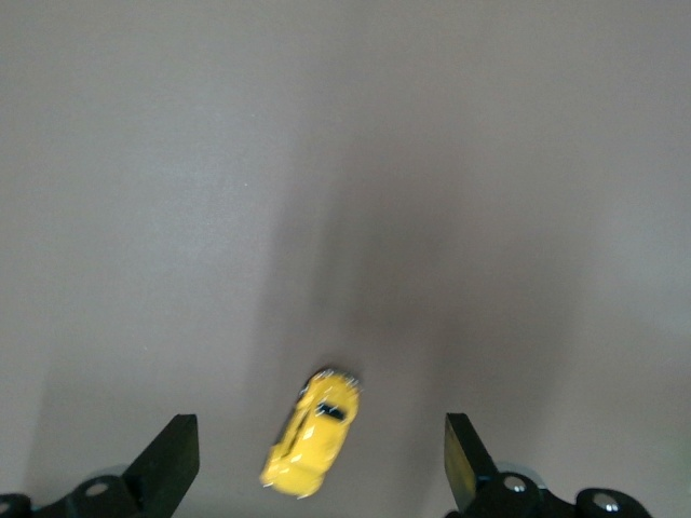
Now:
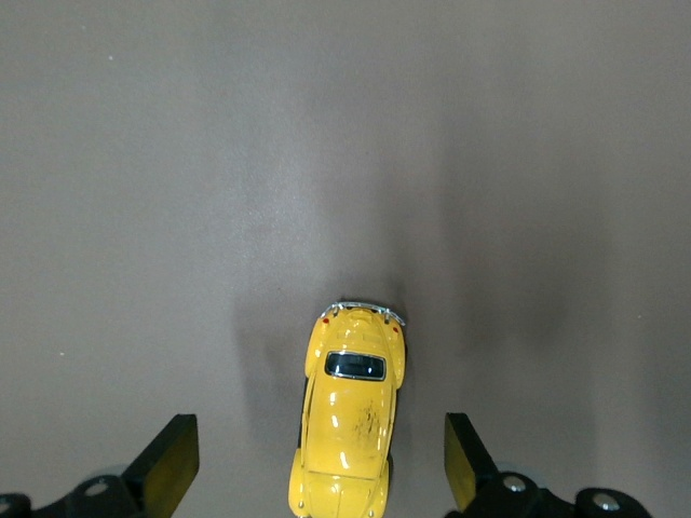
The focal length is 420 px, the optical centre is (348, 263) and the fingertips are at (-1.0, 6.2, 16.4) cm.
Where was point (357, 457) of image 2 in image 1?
[317, 460]
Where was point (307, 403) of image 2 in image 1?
[296, 422]
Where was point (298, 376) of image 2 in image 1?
[291, 396]
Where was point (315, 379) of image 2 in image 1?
[307, 414]
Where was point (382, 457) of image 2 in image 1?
[331, 462]
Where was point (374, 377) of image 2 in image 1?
[342, 417]
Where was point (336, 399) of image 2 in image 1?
[314, 429]
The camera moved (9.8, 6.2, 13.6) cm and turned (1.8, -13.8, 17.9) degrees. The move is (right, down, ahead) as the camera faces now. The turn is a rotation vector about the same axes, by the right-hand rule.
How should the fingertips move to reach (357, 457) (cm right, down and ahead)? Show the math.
Match in image 1: (317, 460)
Lens distortion: small
Without the rotation = (317, 460) rotated by (-1.8, 13.8, -17.9) degrees = (485, 466)
Disparity in x = 485 - 357 = 128 px
Pixels from centre = 485 - 348 = 137 px
Depth = (focal length * move right - pixels from centre * move ahead) / disparity = (420 * 9.8 - 137 * 13.6) / 128 = (4116 - 1863.2) / 128 = 2252.8 / 128 = 17.6 cm
Right of the camera = (x - centre x) * depth / focal length = (357 - 348) * 17.6 / 420 = 0.4 cm
Down from the camera = (y - centre y) * depth / focal length = (457 - 263) * 17.6 / 420 = 8.1 cm
Offset = (right, down, depth) - fingertips = (0.4, 8.1, 17.6) - (-1.0, 6.2, 16.4) = (1.4, 1.9, 1.2) cm
Would the fingertips close on that exact spot? no
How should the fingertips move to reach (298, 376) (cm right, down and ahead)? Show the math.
Match in image 1: (291, 396)
Lens distortion: small
Without the rotation = (291, 396) rotated by (-1.8, 13.8, -17.9) degrees = (438, 407)
Disparity in x = 438 - 298 = 140 px
Pixels from centre = 438 - 348 = 90 px
Depth = (focal length * move right - pixels from centre * move ahead) / disparity = (420 * 9.8 - 90 * 13.6) / 140 = (4116 - 1224) / 140 = 2892 / 140 = 20.7 cm
Right of the camera = (x - centre x) * depth / focal length = (298 - 348) * 20.7 / 420 = -2.5 cm
Down from the camera = (y - centre y) * depth / focal length = (376 - 263) * 20.7 / 420 = 5.6 cm
Offset = (right, down, depth) - fingertips = (-2.5, 5.6, 20.7) - (-1.0, 6.2, 16.4) = (-1.5, -0.6, 4.3) cm
Would the fingertips close on that exact spot? no
